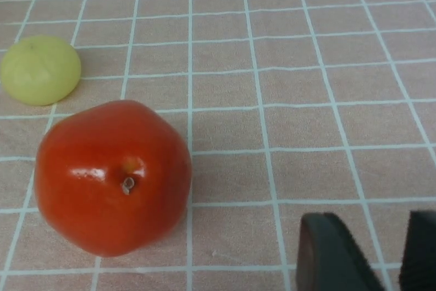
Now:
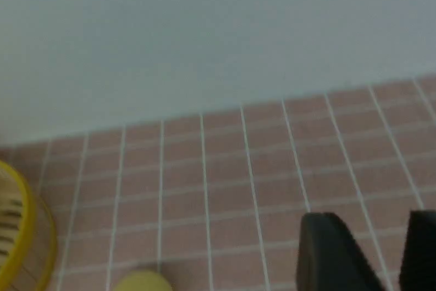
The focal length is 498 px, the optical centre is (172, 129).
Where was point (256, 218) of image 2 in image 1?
[189, 20]
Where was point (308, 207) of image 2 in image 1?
[248, 14]
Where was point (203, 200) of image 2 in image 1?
[132, 4]
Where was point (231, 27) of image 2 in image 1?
out of view
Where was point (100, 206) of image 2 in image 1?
[14, 3]
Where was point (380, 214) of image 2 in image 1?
[324, 22]
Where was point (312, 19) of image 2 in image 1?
out of view
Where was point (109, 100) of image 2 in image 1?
out of view
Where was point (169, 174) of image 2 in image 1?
out of view
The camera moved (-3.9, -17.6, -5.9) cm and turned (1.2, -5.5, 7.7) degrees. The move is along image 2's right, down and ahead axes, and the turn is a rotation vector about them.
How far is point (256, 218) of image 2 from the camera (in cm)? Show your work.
In image 1: (189, 20)
Lens distortion: small
Without the rotation = (189, 20) rotated by (-1.2, 5.5, -7.7) degrees = (223, 26)
Parallax in y = 26 - 218 = -192 px
Pixels from centre = 26 - 129 = -103 px
Depth = (focal length * move down - pixels from centre * move ahead) / parallax = (498 * (-17.6) - (-103) * (-5.9)) / (-192) = (-8764.8 - 607.7) / (-192) = -9372.5 / (-192) = 48.8 cm
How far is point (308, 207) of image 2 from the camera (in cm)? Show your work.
In image 1: (248, 14)
Lens distortion: small
Without the rotation = (248, 14) rotated by (-1.2, 5.5, -7.7) degrees = (281, 10)
Parallax in y = 10 - 207 = -197 px
Pixels from centre = 10 - 129 = -119 px
Depth = (focal length * move down - pixels from centre * move ahead) / parallax = (498 * (-17.6) - (-119) * (-5.9)) / (-197) = (-8764.8 - 702.1) / (-197) = -9466.9 / (-197) = 48.1 cm
